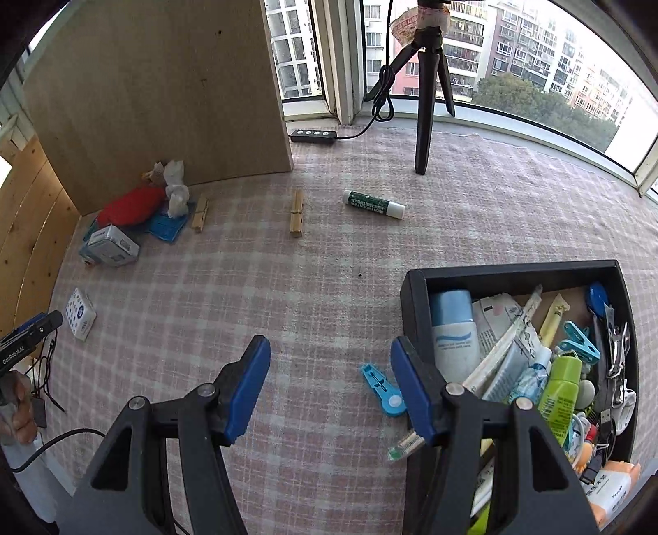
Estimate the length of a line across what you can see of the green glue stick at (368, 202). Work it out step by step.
Real span ≈ 6.8 cm
Opposite edges: (342, 196), (404, 212)
Span in pixels = sqrt((404 - 342)^2 + (212 - 196)^2) = 64 px
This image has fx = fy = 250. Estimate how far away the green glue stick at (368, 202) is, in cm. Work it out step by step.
Depth = focal length * real span / span in pixels = 250 * 6.8 / 64 = 26.6 cm
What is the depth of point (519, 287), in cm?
19.7
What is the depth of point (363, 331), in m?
0.220
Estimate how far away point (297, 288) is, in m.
0.243
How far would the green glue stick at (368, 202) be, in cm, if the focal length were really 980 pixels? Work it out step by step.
Depth = focal length * real span / span in pixels = 980 * 6.8 / 64 = 104.1 cm
